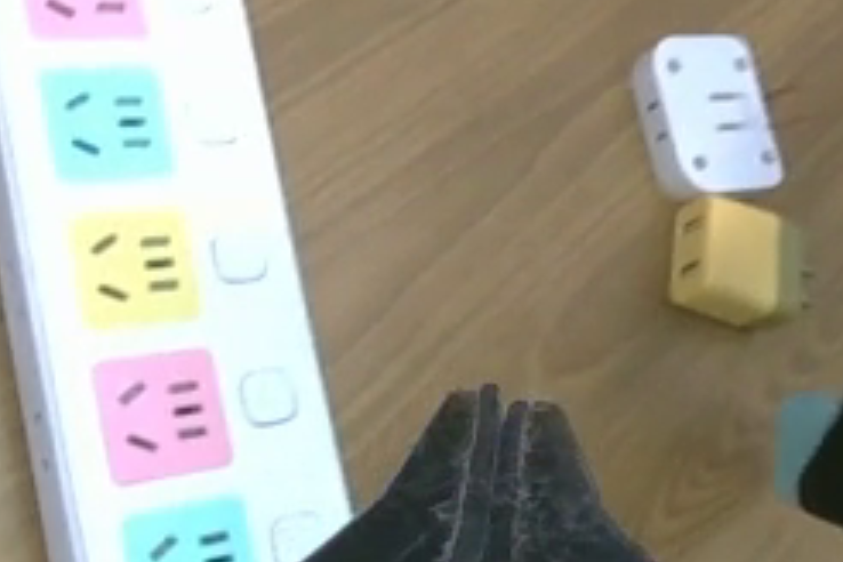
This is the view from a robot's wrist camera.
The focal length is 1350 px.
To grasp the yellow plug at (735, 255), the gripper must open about 5cm.
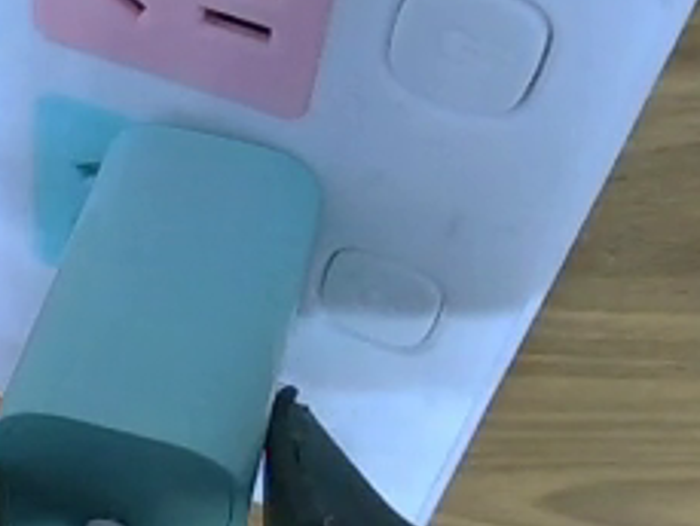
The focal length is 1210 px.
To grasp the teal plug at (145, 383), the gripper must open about 3cm.
